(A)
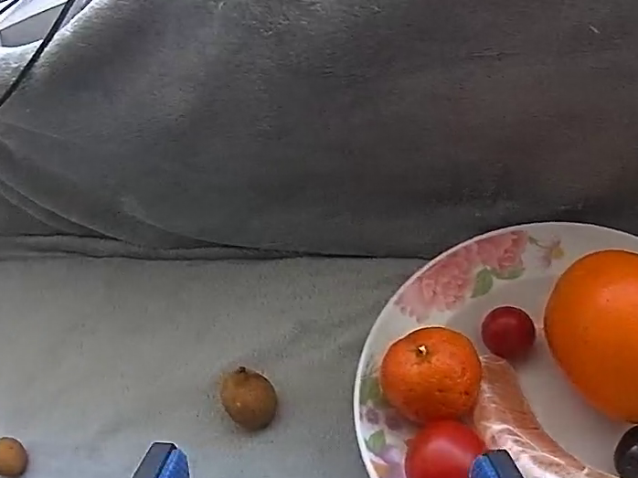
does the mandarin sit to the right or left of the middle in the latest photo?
Right.
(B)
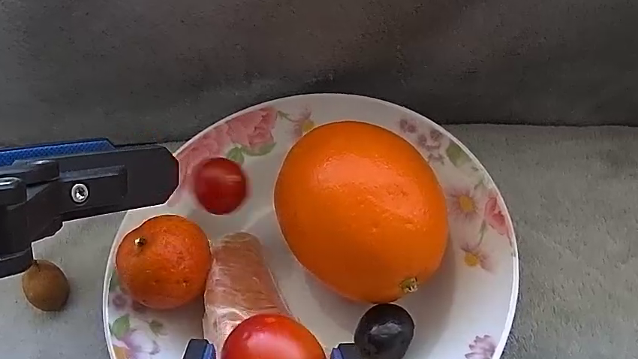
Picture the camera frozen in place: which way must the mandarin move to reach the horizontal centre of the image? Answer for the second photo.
Right.
